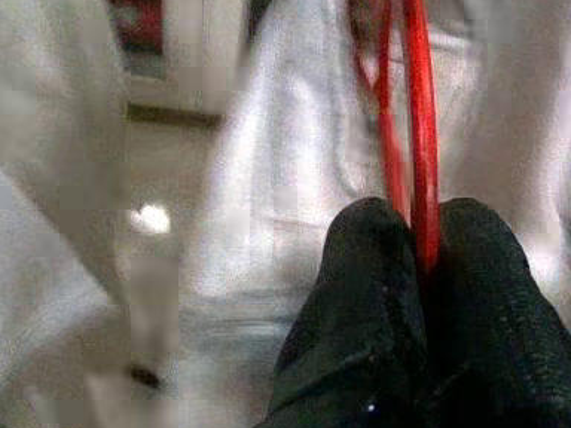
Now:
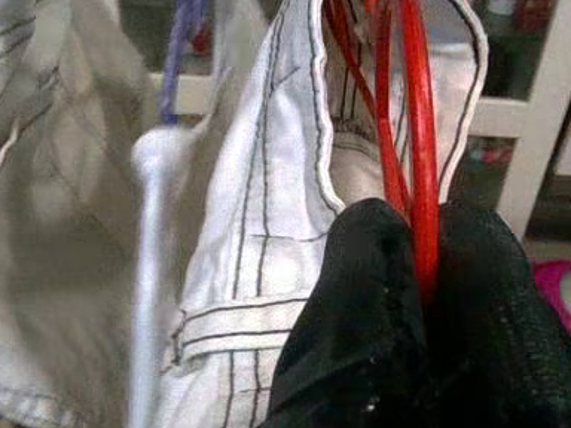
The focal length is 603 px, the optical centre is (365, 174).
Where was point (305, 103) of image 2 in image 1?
moved
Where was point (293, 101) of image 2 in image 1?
moved
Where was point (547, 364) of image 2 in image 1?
on the gripper
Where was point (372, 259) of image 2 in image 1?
on the gripper
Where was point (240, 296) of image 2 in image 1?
moved
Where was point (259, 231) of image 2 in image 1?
moved
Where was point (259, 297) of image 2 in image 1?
moved
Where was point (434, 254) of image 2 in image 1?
on the gripper
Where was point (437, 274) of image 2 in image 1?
on the gripper
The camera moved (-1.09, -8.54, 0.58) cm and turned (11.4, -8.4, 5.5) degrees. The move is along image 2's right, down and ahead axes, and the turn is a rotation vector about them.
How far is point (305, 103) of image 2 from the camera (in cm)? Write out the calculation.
Same point in image 1: it moved, so can't triangulate
Depth by eye ~ 14.0 cm
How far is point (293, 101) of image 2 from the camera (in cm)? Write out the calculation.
Same point in image 1: it moved, so can't triangulate
Depth by eye ~ 14.2 cm
